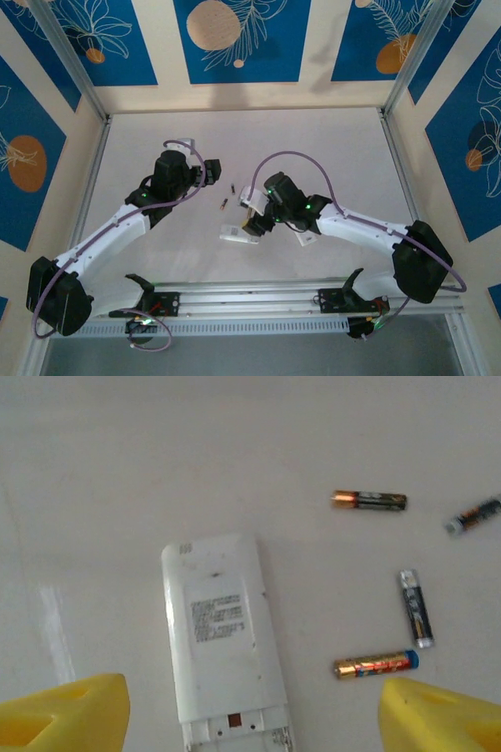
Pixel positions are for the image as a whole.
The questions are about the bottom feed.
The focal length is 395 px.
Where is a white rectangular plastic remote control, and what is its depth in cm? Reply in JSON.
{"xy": [226, 659], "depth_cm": 19.1}
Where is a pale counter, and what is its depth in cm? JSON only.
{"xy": [232, 403], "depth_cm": 26.2}
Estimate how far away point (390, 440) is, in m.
0.253
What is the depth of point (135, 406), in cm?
26.1
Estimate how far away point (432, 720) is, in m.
0.070
